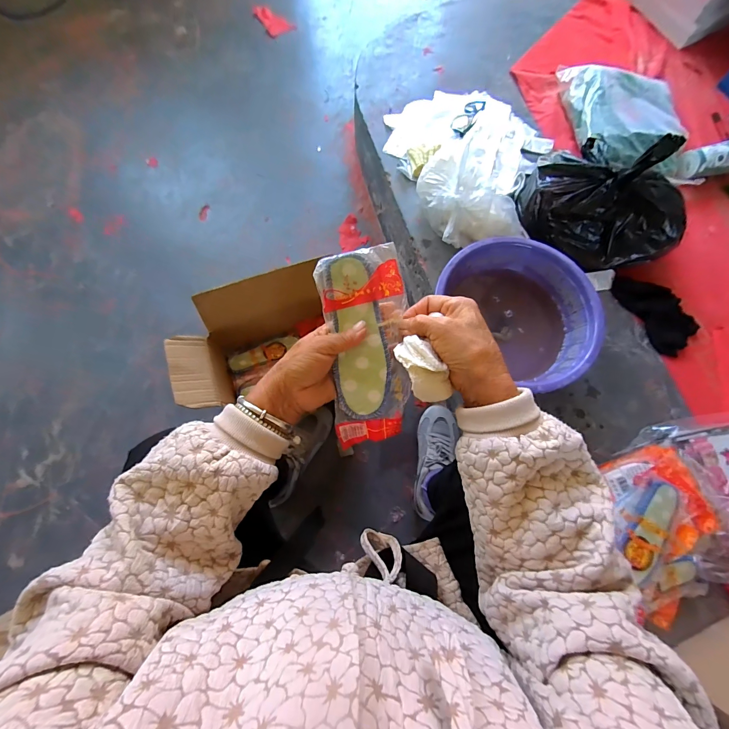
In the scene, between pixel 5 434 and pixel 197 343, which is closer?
pixel 197 343

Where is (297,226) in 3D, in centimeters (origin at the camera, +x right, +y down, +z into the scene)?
(-19.8, -40.4, 96.1)

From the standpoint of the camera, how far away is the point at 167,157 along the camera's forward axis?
104.2cm

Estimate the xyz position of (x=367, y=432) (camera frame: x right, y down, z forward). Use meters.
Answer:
(0.004, 0.076, 0.364)

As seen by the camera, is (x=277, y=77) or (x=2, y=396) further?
(x=277, y=77)

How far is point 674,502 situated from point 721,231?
0.647 metres

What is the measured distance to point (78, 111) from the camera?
1127 mm

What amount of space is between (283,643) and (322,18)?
1838 mm

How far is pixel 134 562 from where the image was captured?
230 millimetres

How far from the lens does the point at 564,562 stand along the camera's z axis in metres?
0.258

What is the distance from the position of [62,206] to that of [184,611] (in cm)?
124.0

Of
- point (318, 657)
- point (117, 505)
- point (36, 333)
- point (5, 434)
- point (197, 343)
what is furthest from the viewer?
point (36, 333)

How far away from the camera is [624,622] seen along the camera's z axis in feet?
0.699

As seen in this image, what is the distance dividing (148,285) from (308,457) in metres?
0.645

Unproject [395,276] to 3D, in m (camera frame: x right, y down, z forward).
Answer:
(0.030, -0.086, 0.320)

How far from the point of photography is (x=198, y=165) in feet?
3.425

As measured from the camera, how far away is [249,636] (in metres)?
0.207

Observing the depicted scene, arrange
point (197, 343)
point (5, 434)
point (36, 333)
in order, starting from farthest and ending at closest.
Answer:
point (36, 333)
point (5, 434)
point (197, 343)

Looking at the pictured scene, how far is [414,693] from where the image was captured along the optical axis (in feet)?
0.594

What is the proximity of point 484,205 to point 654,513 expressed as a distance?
1.983ft

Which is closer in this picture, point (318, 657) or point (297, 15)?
point (318, 657)

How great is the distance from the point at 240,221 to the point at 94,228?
40.8cm

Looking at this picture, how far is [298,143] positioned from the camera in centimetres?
106.9
